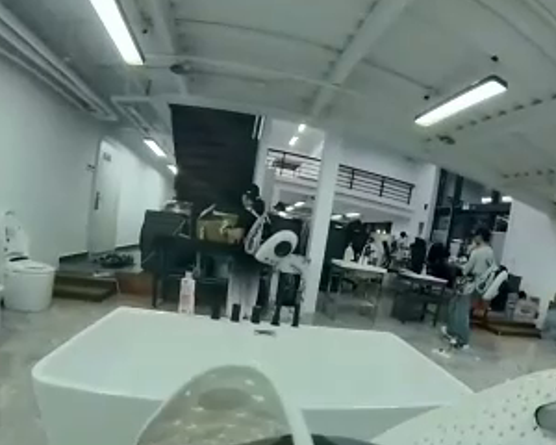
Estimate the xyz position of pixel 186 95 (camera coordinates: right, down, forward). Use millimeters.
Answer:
(-1227, -1746, 3782)

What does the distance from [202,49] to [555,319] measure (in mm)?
7414

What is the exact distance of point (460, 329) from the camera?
125.36 inches

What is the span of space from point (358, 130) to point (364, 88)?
2.877ft

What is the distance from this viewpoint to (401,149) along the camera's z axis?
4294mm

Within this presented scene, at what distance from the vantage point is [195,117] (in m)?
4.414

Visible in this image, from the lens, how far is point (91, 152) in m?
4.398

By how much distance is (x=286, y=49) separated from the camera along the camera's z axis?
286.7 cm

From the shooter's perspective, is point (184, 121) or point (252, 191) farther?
point (184, 121)

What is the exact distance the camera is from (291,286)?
3394mm

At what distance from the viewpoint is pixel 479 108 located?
2.931 meters

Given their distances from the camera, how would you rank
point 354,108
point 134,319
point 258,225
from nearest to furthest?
point 134,319
point 258,225
point 354,108

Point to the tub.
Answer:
(151, 358)

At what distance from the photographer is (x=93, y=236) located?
184.45 inches

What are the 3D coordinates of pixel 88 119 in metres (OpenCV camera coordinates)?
(-2.964, -1.756, 4.124)

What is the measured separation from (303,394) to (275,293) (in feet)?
8.658

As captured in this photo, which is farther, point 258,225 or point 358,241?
point 358,241

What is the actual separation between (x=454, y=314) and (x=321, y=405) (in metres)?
3.597
